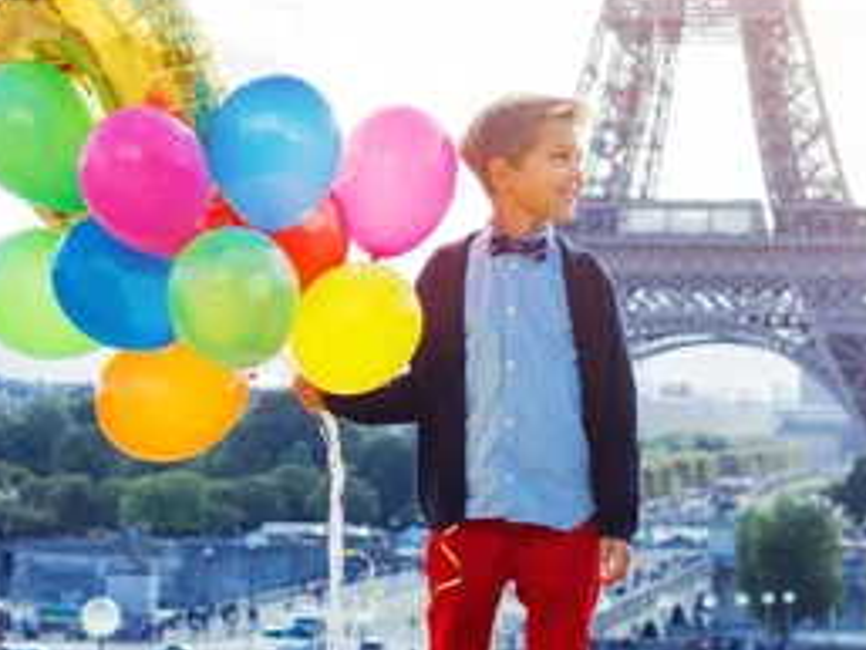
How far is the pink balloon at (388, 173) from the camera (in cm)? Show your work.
Opposite edges: (395, 105), (395, 258)
Physical size ≈ 32.7 cm
Size in the image = 258 - 105 = 153 px
Focal length ≈ 2680 px
Distance = focal length · physical size / size in the image = 2680 · 32.7 / 153 = 572.8 cm
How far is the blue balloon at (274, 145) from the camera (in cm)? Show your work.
Opposite edges: (274, 74), (274, 234)
Physical size ≈ 32.7 cm
Size in the image = 234 - 74 = 160 px
Distance = focal length · physical size / size in the image = 2680 · 32.7 / 160 = 547.7 cm
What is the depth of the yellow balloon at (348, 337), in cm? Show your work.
Opposite edges: (358, 260), (357, 395)
Physical size ≈ 27.9 cm
Size in the image = √((358 - 357)² + (395 - 260)²) = 135 px
Distance = focal length · physical size / size in the image = 2680 · 27.9 / 135 = 553.9 cm
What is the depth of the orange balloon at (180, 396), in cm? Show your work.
Opposite edges: (94, 399), (248, 399)
Physical size ≈ 32.7 cm
Size in the image = 248 - 94 = 154 px
Distance = focal length · physical size / size in the image = 2680 · 32.7 / 154 = 569.1 cm
